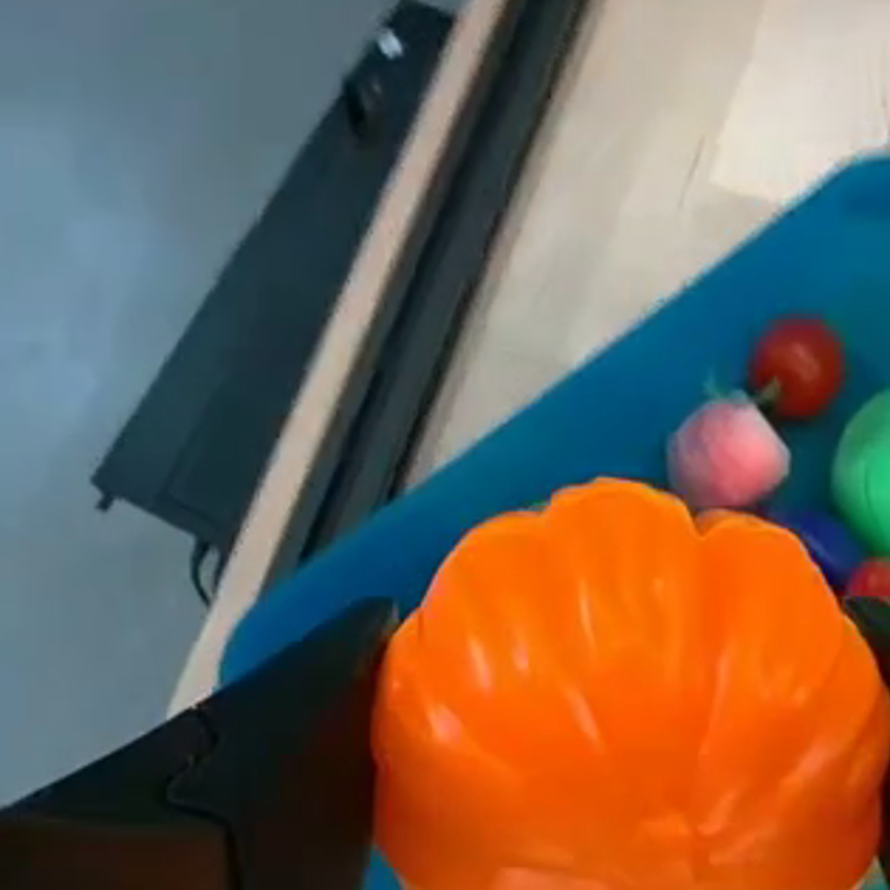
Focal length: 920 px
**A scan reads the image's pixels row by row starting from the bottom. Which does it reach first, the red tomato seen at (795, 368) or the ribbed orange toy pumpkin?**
the ribbed orange toy pumpkin

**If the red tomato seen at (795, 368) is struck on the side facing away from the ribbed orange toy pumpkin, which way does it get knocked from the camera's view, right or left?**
left

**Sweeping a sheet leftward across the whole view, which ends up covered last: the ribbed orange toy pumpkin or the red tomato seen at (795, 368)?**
the ribbed orange toy pumpkin

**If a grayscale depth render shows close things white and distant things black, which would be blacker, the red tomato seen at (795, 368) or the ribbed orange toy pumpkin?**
the red tomato

